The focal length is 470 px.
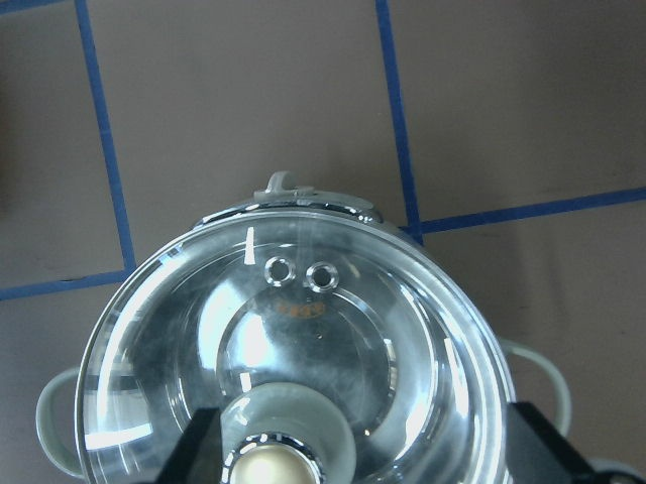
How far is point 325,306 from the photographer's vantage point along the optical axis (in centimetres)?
30.5

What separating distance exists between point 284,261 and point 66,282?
0.751 feet

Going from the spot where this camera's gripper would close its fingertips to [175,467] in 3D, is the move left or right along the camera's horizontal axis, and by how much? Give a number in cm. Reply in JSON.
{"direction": "left", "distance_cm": 4.8}

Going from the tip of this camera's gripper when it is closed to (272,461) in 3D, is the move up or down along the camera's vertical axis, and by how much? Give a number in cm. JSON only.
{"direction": "down", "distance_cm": 3.5}

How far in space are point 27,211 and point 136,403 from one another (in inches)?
8.64

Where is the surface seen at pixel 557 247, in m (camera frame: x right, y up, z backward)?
(0.183, -0.007, -0.373)

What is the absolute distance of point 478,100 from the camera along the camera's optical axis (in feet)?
1.21

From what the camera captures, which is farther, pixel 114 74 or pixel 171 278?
pixel 114 74

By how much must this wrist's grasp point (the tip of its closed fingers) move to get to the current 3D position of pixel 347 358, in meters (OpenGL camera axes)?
(0.002, -0.021, -0.154)

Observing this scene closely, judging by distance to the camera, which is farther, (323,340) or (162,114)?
(162,114)

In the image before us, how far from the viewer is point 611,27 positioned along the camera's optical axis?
35.9 cm

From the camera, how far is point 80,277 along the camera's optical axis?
1.306ft

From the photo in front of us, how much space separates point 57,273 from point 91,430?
187 mm

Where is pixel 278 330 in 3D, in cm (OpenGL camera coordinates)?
(-3.4, -6.2, -31.4)

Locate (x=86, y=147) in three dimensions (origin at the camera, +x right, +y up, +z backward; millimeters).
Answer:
(-203, 76, -390)

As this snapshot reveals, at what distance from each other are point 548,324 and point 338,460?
0.24 metres

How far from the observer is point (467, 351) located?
9.98 inches

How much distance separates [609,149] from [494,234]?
0.362 feet

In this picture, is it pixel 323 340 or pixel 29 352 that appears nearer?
pixel 323 340

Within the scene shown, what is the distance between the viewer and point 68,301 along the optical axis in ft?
1.31

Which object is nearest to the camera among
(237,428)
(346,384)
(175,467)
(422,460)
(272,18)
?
(175,467)

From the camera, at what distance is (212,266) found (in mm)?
277

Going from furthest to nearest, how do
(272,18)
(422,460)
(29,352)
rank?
(29,352) → (272,18) → (422,460)

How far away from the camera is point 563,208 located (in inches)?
14.57

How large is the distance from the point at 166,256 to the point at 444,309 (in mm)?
156

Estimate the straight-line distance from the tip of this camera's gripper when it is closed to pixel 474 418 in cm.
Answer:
12.8

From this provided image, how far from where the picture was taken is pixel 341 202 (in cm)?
26.2
